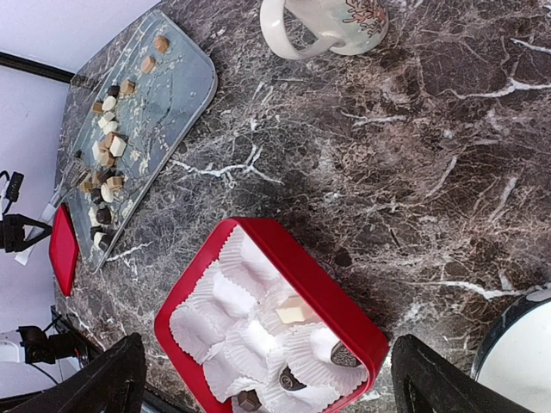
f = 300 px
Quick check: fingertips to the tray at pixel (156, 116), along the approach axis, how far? 36 centimetres
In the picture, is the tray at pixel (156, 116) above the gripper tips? yep
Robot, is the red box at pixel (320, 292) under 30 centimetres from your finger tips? yep
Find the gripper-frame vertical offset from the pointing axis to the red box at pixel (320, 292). down: 7 centimetres
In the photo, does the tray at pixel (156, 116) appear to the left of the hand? yep
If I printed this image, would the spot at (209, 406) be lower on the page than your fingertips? yep
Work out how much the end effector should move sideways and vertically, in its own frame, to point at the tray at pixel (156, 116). left: 17 centimetres, up: 3 centimetres
